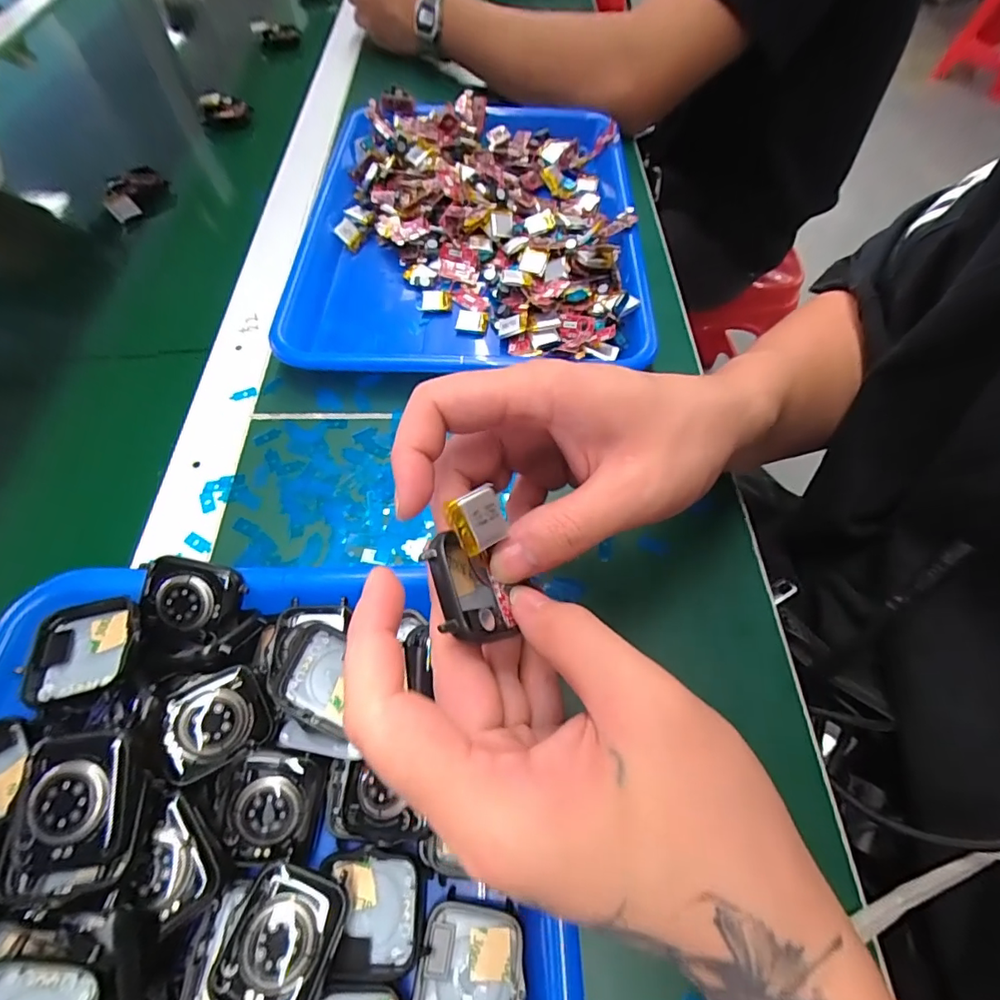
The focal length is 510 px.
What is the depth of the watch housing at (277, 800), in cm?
20.1
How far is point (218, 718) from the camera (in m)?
0.202
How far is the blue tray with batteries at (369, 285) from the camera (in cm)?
39.7
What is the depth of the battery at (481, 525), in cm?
16.9
